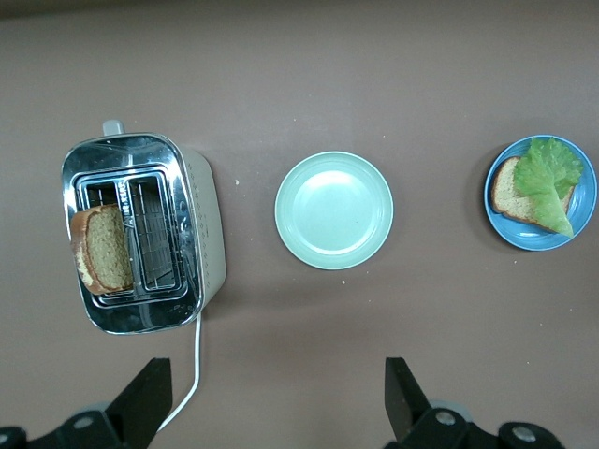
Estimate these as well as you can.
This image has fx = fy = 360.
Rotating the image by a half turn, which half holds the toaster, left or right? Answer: right
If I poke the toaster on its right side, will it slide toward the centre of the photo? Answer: no
